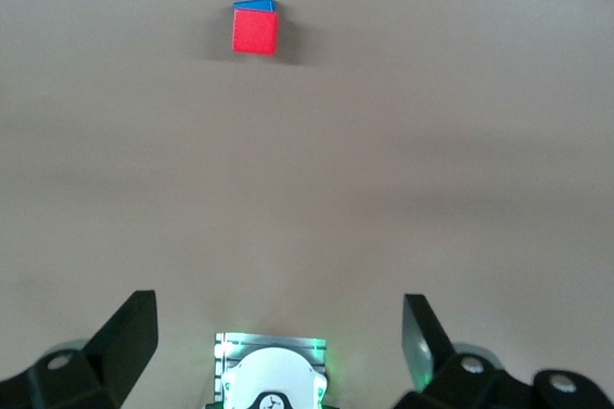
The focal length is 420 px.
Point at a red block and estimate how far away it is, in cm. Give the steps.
Position in the image: (255, 30)
Edges: (233, 29), (277, 33)
Size in the image = √((277 − 233)² + (33 − 29)²) = 44 px
Real size ≈ 5.1 cm
Depth = focal length × real size ÷ size in the image = 420 × 5.1 ÷ 44 = 48.7 cm
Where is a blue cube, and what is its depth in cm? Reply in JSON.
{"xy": [255, 4], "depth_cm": 52.7}
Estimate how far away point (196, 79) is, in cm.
60.1
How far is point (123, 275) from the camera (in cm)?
69.5
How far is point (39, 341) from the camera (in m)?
0.73
